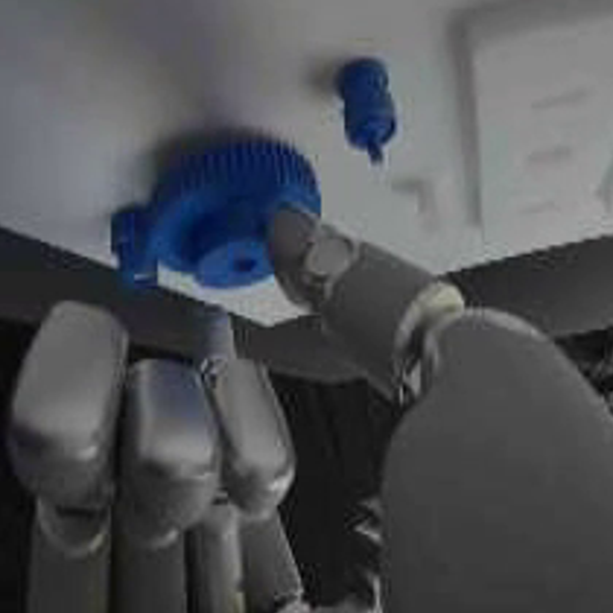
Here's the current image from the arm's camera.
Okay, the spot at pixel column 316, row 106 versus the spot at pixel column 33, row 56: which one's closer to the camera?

The spot at pixel column 33, row 56.

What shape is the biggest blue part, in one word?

Round

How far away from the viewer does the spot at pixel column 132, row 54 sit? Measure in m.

0.083 meters.

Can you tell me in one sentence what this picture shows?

A grey robotic hand reaches toward a blue toothed wheel on a pale surface, with another small blue part nearby.

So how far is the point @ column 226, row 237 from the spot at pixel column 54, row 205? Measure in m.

0.069 meters.

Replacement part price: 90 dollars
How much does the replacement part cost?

The replacement part costs 90 dollars.

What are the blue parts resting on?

A pale, flat surface

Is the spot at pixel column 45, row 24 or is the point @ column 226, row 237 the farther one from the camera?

The point @ column 226, row 237.

